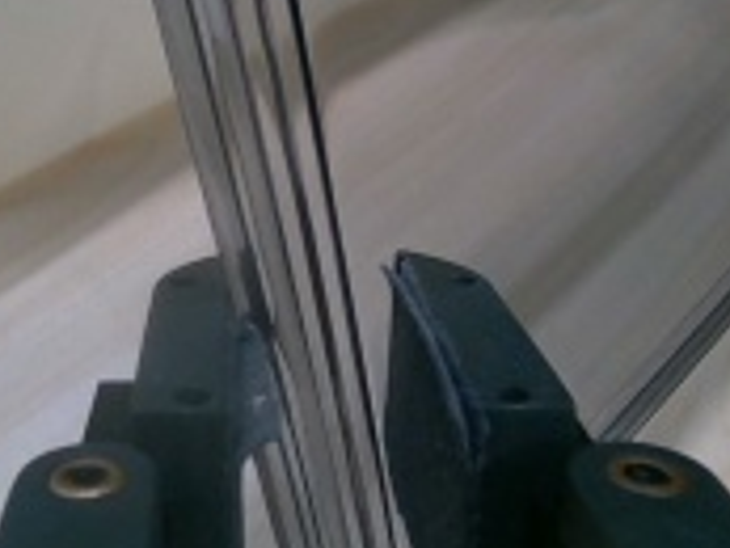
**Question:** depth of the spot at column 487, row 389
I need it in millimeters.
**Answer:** around 79 mm

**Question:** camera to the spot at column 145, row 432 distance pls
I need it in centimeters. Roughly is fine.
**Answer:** around 7 cm

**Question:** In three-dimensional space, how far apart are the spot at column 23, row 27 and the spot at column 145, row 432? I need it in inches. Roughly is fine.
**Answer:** around 6 in

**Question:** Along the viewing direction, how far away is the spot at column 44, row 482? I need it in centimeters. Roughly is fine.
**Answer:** around 7 cm

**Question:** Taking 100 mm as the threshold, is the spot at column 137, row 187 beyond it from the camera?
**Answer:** yep

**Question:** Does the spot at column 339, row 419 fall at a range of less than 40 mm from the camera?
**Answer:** nope

